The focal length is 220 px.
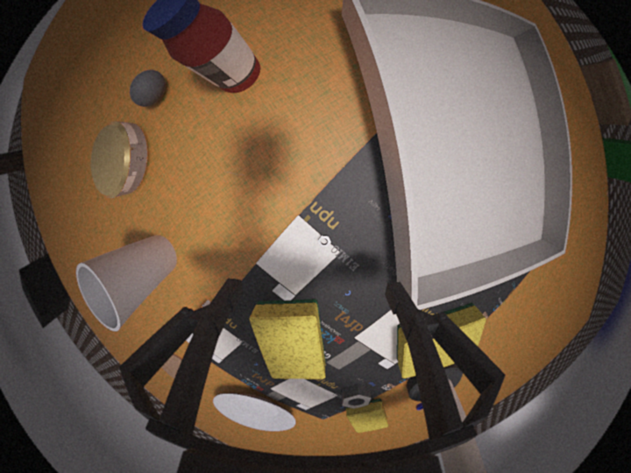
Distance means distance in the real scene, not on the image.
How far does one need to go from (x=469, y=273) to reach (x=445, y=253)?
0.033m

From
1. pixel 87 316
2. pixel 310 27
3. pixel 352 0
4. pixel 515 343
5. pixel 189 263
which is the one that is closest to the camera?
pixel 352 0

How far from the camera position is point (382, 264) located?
0.646 feet

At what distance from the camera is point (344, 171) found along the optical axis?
0.173 metres

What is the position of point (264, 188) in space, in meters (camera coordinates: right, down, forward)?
(-0.045, -0.042, 0.183)

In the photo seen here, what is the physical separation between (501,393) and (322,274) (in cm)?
59.7

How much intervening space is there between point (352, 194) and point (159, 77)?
0.721 ft

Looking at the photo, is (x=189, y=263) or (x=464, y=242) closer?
(x=464, y=242)

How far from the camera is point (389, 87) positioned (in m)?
0.110

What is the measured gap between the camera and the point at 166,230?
7.92 inches

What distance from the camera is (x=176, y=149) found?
174mm

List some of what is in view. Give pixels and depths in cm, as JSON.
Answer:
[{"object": "tray", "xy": [464, 141], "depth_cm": 15.3}, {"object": "bottle", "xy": [203, 43], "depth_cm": 7.6}, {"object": "sponge", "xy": [290, 338], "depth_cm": 19.3}, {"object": "can", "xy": [118, 158], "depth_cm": 14.3}, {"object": "cup", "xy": [124, 278], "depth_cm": 12.7}, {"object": "ball", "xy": [147, 88], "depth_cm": 12.4}]

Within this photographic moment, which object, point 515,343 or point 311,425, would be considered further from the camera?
point 311,425

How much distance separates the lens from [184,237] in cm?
20.2

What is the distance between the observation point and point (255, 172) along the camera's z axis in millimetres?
179

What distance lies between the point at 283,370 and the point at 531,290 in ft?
1.202

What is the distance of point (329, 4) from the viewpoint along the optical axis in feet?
0.400

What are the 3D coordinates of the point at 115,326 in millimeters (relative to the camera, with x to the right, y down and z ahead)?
(-176, 79, 121)
